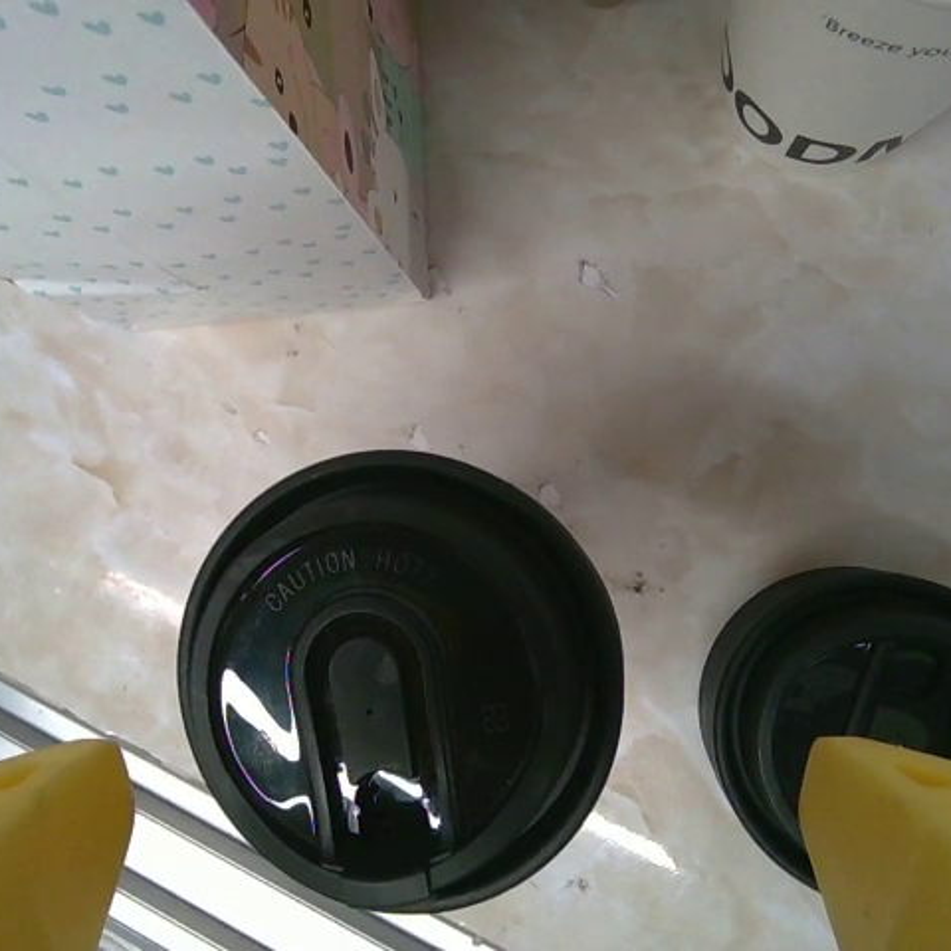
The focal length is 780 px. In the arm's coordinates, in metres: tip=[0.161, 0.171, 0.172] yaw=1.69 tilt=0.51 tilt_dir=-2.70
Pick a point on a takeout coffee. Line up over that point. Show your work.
Takeout coffee: pixel (403, 674)
Where the gripper would land: (507, 697)
Offset right in the image ~ -0.018 m
Offset up in the image ~ 0.004 m
Image right, in the arm's axes = (cos(yaw), sin(yaw)) = (cos(1.69), sin(1.69)) = (-0.119, 0.993)
Image up, in the arm's axes = (-sin(yaw), cos(yaw)) = (-0.993, -0.119)
Move = offset right * image right + offset up * image up = -0.018 * (-0.119, 0.993) + 0.004 * (-0.993, -0.119) = (-0.002, -0.018) m
Target = tip + move = (0.161, 0.171) + (-0.002, -0.018) = (0.159, 0.153) m
Length of the move = sqrt((-0.002)**2 + (-0.018)**2) = 0.018 m
Lined up before the move (within 0.02 m)? 0.018 < 0.02, so yes
